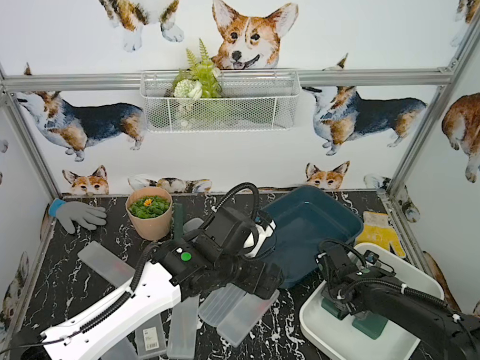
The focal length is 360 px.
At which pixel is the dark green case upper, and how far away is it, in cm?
(180, 201), 122.8 cm
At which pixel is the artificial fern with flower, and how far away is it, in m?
(195, 90), 0.831 m
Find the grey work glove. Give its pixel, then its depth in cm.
(71, 213), 118.6 cm
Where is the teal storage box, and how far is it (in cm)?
(322, 228), 107.7 cm
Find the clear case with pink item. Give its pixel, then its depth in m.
(115, 271), 1.025 m
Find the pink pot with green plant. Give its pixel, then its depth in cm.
(150, 209), 103.3 cm
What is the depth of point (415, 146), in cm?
111.1
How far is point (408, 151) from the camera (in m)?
1.142
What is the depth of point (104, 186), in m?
1.267
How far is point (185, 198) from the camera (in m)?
1.238
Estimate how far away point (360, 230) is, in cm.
104.7
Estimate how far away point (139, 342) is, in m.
0.891
